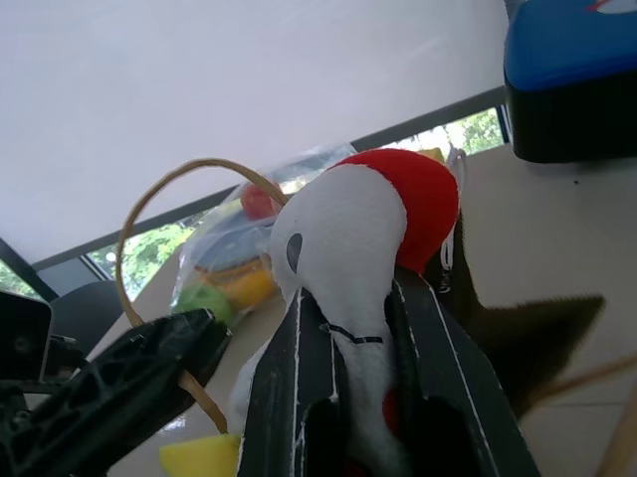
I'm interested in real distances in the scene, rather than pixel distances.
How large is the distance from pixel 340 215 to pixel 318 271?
0.042ft

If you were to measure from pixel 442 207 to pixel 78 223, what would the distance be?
1151mm

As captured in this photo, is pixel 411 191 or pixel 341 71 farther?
pixel 341 71

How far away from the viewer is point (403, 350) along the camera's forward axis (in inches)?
2.52

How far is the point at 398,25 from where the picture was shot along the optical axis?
59.4 centimetres

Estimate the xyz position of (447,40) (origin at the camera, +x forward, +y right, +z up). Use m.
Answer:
(0.593, 0.203, 0.300)

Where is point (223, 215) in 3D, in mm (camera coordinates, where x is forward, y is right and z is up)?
(506, -116, 29)

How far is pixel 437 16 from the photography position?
0.575 metres

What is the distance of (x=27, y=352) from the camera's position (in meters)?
0.171

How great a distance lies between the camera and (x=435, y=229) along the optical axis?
0.330ft

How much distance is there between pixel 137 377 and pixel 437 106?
0.664 meters

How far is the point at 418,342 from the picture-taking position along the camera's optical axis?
0.062m

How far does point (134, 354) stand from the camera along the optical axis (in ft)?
0.399

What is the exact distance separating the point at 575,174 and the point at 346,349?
1.355ft

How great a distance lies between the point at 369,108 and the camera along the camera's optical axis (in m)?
0.691

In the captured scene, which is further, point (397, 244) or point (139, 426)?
point (139, 426)

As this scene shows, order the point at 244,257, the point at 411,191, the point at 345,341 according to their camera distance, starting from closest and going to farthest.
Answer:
the point at 345,341, the point at 411,191, the point at 244,257

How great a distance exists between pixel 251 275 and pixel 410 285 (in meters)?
0.385

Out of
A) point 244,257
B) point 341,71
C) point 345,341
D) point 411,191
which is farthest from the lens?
point 341,71

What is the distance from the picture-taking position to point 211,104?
75.2 cm

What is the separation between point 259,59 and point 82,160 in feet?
1.695

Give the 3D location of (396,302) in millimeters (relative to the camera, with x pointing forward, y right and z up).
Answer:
(73, 15, -12)

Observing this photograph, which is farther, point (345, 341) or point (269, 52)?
point (269, 52)
